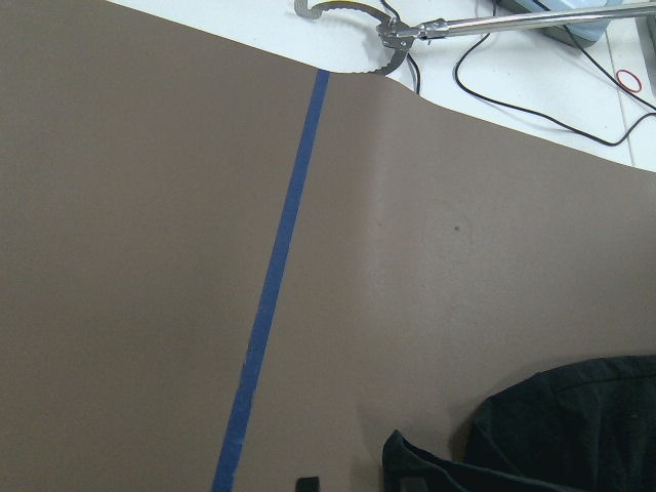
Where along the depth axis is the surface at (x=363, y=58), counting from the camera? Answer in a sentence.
The surface at (x=363, y=58) appears at a camera distance of 55.8 cm.
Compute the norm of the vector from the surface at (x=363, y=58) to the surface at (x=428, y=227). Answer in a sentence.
The segment joining the surface at (x=363, y=58) and the surface at (x=428, y=227) has a length of 30.2 cm.
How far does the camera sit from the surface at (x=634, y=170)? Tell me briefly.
The depth at the surface at (x=634, y=170) is 42.3 cm.
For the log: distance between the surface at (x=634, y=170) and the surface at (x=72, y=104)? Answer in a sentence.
A string stretched from the surface at (x=634, y=170) to the surface at (x=72, y=104) would measure 45.6 cm.
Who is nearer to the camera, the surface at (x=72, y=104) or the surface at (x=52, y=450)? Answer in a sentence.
Between the surface at (x=72, y=104) and the surface at (x=52, y=450), the one that comes first in depth is the surface at (x=52, y=450).
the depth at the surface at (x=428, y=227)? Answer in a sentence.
The range from the camera to the surface at (x=428, y=227) is 34.1 cm.
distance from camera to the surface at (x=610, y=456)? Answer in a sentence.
In camera coordinates, the surface at (x=610, y=456) has a depth of 29.3 cm.
